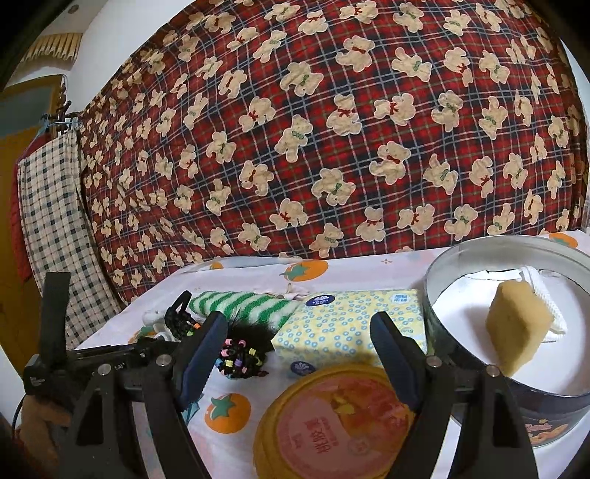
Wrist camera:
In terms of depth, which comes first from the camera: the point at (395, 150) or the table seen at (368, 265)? The point at (395, 150).
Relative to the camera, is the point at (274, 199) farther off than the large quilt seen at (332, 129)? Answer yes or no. Yes.
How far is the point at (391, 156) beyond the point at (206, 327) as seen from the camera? 23.3 cm.
